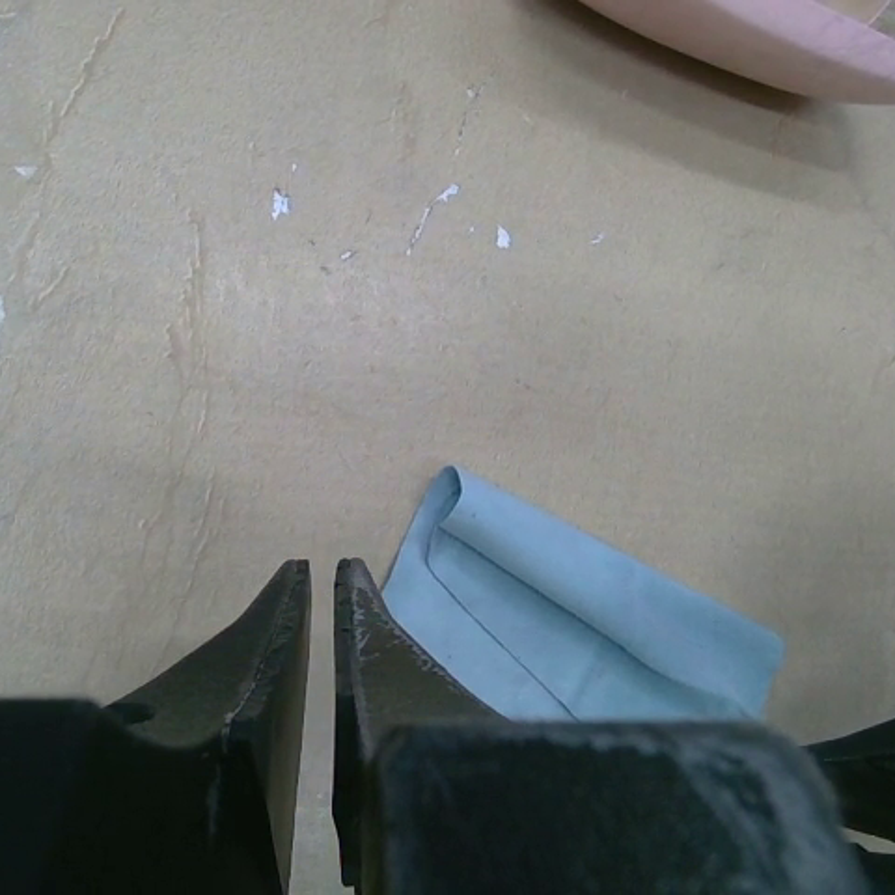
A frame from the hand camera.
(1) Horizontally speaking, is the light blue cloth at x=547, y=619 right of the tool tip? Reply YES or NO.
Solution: YES.
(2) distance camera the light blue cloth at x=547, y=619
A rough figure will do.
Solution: Approx. 21 cm.
